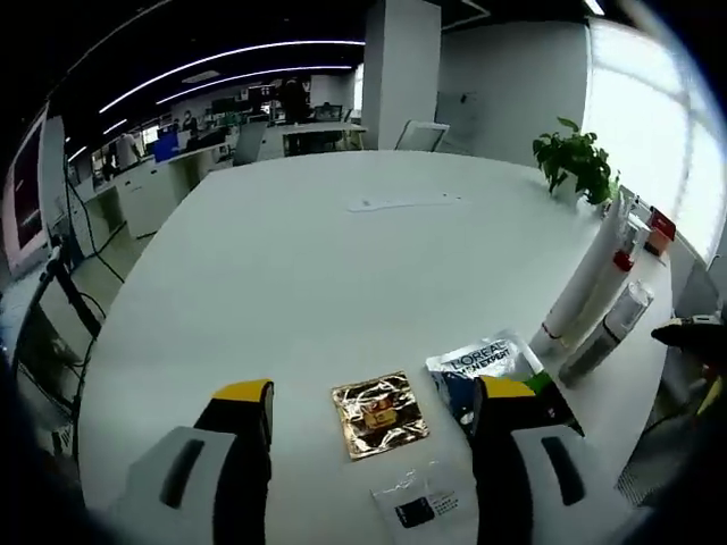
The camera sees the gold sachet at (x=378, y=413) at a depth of 17 cm.
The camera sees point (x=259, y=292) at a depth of 27 cm.
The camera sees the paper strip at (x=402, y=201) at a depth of 49 cm.
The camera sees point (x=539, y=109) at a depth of 161 cm.
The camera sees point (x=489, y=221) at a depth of 45 cm.
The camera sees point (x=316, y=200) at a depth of 49 cm.
